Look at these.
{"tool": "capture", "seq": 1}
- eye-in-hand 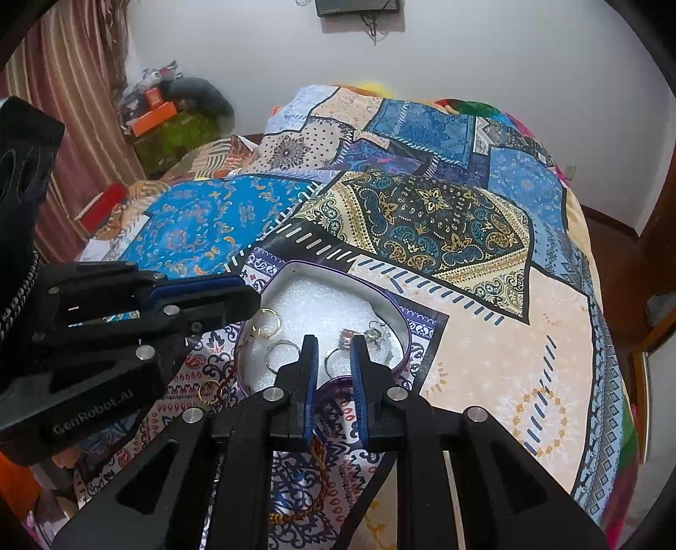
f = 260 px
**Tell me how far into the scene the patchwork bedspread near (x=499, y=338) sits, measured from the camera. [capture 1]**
Roughly 6.4 inches.

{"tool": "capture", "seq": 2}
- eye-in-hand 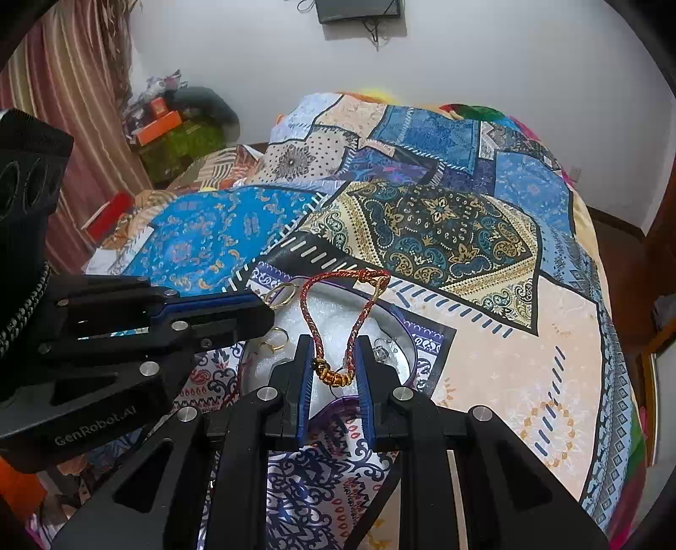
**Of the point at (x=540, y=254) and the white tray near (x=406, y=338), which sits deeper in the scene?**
Farther: the point at (x=540, y=254)

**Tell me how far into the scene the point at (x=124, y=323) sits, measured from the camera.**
Close to 3.9 inches.

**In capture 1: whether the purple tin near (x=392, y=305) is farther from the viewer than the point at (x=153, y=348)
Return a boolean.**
True

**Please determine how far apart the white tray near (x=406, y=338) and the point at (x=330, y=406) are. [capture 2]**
I'd say 2.2 inches.

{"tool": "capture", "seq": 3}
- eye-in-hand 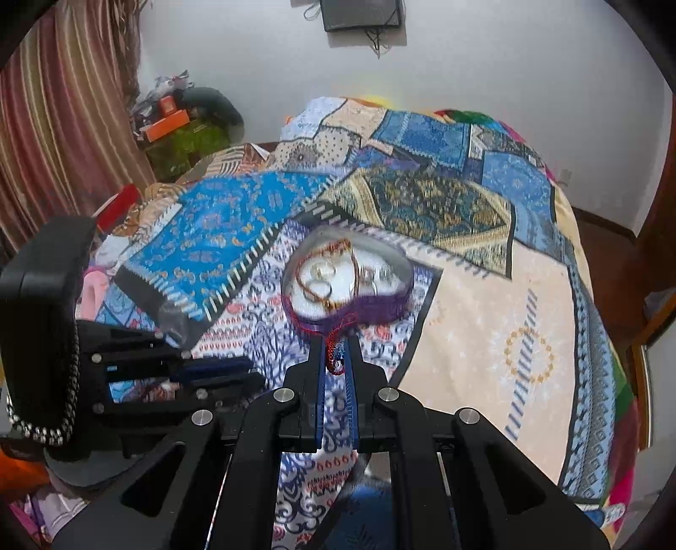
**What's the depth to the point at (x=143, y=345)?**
5.2 inches or so.

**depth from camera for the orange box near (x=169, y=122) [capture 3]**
Roughly 42.8 inches from the viewpoint.

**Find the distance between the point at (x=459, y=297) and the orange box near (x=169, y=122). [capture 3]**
Somewhere around 64.3 inches.

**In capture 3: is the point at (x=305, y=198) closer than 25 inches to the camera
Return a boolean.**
True

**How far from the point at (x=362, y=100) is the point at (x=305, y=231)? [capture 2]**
approx 24.1 inches

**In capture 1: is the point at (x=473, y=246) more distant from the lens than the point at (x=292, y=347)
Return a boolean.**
True

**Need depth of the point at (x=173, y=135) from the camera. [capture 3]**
The camera is 45.4 inches from the point at (x=173, y=135).

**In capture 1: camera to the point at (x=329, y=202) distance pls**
9.0 inches.

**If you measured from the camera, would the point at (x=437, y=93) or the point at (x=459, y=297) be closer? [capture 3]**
The nearer one is the point at (x=459, y=297).

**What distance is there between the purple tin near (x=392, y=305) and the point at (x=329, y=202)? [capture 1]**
Close to 4.7 inches.

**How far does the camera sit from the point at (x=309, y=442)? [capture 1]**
Around 2.7 inches.

